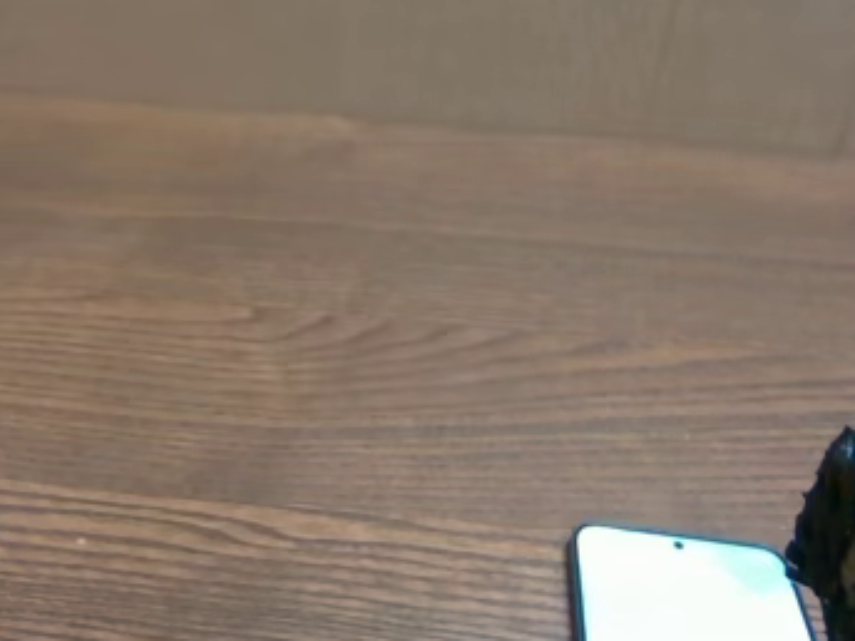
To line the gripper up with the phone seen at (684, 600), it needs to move 0.107 m right.
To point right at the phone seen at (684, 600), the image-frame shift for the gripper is down.
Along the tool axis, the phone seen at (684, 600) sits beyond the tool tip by 0.117 m.
